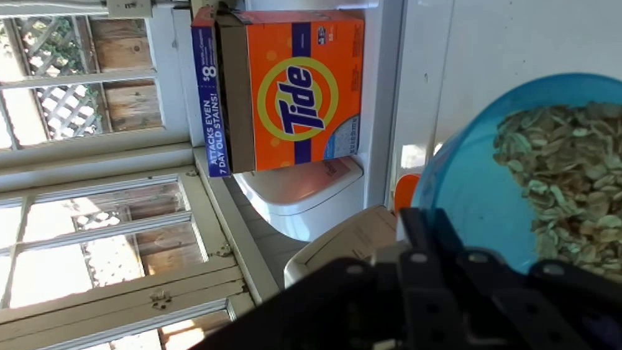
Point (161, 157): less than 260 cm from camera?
yep
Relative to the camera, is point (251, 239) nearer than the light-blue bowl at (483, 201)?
nope
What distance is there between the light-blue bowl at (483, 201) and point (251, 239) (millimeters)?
978
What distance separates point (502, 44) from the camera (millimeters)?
443
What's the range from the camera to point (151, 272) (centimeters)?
124.3
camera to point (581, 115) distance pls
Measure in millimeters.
171
